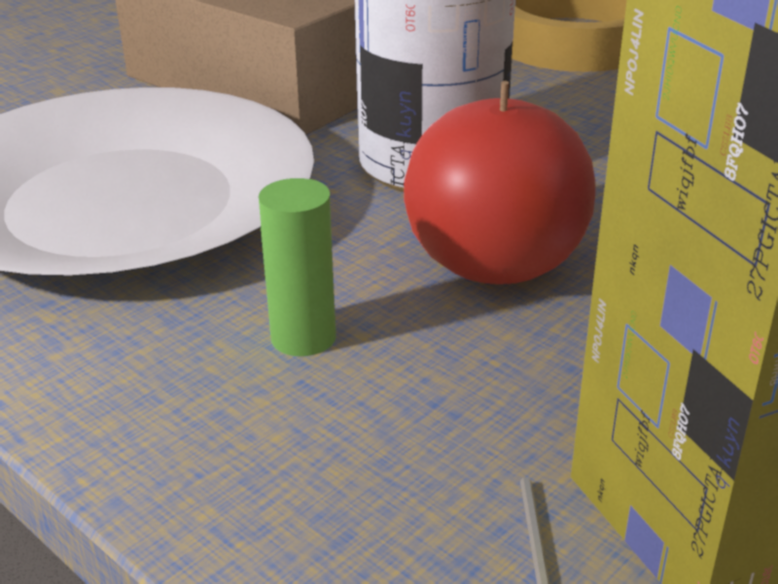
* **Euclidean the plate at pixel (x=136, y=176)–the cylinder at pixel (x=299, y=265):** 15 cm
* **the cylinder at pixel (x=299, y=265) depth from viewpoint:** 34 cm
* **the point at (x=147, y=289) distance from viewpoint:** 40 cm
* **the plate at pixel (x=136, y=176) vs the point at (x=593, y=497) closest:** the point at (x=593, y=497)
* **the point at (x=753, y=12) distance from lens:** 20 cm
* **the point at (x=110, y=159)-the point at (x=575, y=395) closer to camera:** the point at (x=575, y=395)
* **the point at (x=175, y=60)/the point at (x=355, y=261) closer to camera:** the point at (x=355, y=261)
